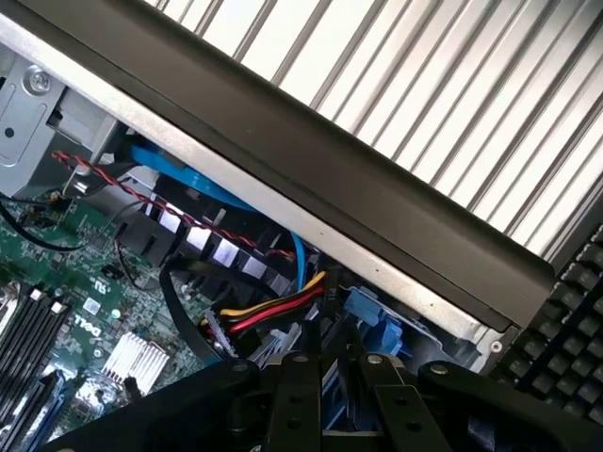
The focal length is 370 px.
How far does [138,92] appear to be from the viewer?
15.6cm

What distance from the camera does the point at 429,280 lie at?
15.8 centimetres

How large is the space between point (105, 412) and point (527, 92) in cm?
46.3

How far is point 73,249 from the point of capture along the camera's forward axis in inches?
12.27

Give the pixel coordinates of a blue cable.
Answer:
[189,180]

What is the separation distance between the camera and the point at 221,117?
6.05 inches

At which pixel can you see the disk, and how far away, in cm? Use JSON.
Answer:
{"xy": [369, 315], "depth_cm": 16.9}

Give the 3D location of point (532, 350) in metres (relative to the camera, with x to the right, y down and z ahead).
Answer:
(0.185, 0.096, 0.293)

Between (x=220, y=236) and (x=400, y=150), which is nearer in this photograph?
(x=220, y=236)

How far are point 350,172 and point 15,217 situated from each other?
315 millimetres

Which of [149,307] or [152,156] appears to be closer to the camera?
[152,156]

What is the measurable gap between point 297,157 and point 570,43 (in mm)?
307

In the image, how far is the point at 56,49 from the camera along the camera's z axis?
0.513 feet

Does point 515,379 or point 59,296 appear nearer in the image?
point 515,379

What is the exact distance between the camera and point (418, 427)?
7.5cm

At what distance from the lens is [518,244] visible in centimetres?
16.3

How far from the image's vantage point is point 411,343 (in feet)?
0.715

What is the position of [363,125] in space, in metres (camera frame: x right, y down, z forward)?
(0.054, -0.091, 0.324)

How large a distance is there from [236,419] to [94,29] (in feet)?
0.529
